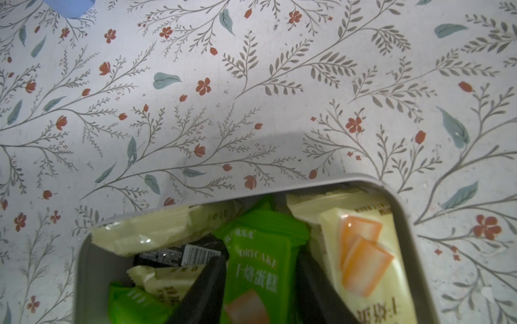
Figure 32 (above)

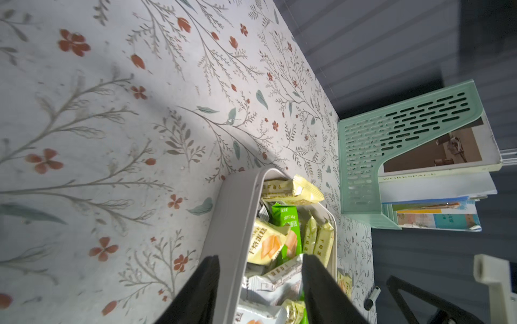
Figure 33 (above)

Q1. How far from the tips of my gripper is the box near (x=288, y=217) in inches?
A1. 6.1 inches

